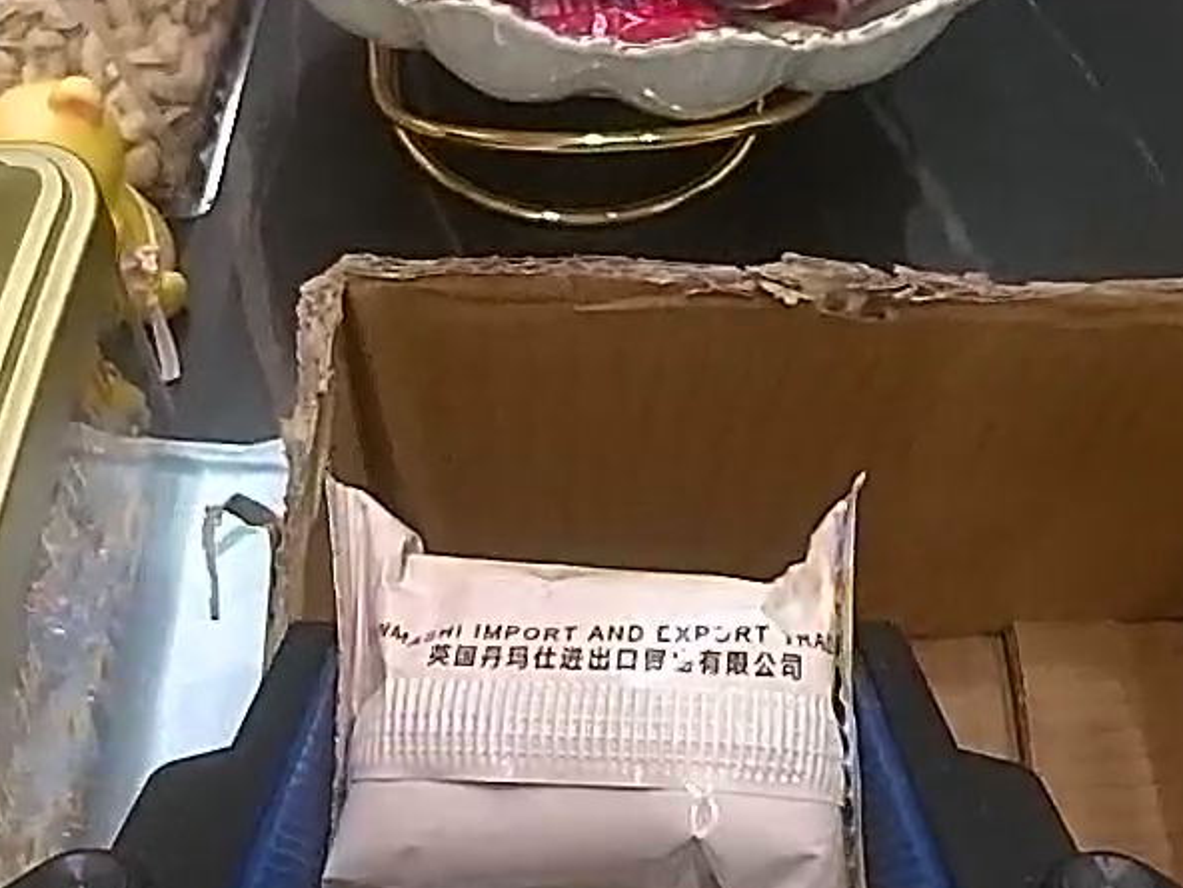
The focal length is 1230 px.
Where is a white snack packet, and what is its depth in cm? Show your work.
Location: (556, 737)
Endpoints: (341, 749), (851, 753)
Span in pixels = √((851 − 341)² + (753 − 749)²) = 510 px
Real span ≈ 4.3 cm
Distance = focal length × real span ÷ span in pixels = 1230 × 4.3 ÷ 510 = 10.4 cm
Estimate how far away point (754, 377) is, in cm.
21.4
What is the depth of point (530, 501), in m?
0.25
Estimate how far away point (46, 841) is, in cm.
24.4
